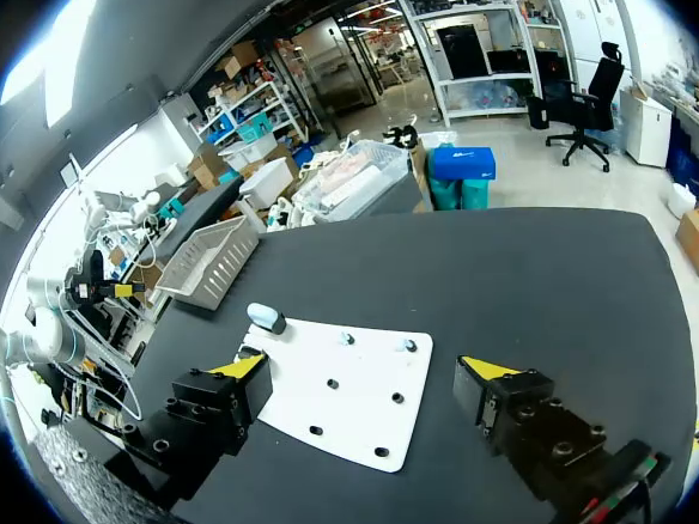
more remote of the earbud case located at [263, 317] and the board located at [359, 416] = The earbud case
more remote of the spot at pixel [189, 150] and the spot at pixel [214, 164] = The spot at pixel [189, 150]
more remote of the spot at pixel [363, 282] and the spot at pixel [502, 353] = The spot at pixel [363, 282]
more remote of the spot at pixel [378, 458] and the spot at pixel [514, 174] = The spot at pixel [514, 174]
